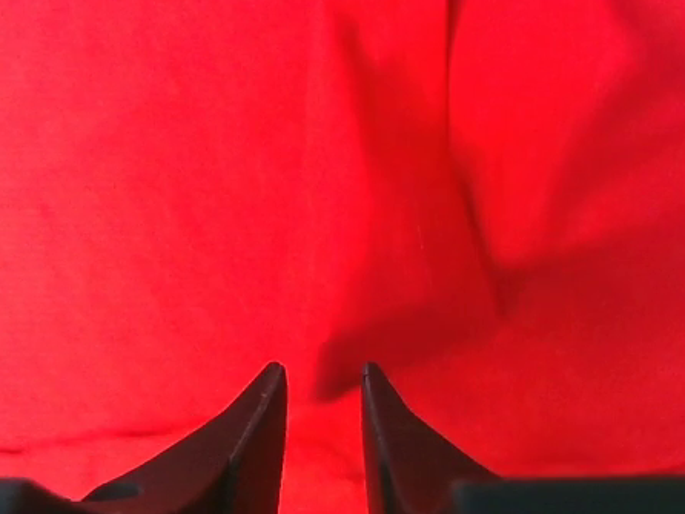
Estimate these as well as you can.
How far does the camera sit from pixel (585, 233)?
16.4 cm.
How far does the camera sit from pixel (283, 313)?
22.1 cm.
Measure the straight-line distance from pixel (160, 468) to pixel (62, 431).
26.4 cm.
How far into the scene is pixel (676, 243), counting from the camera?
15.3 cm.
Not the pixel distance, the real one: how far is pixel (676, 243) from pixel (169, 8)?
18.5 cm.
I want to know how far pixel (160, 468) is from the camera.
8.4 cm.
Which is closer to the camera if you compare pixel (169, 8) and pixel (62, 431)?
Pixel (169, 8).
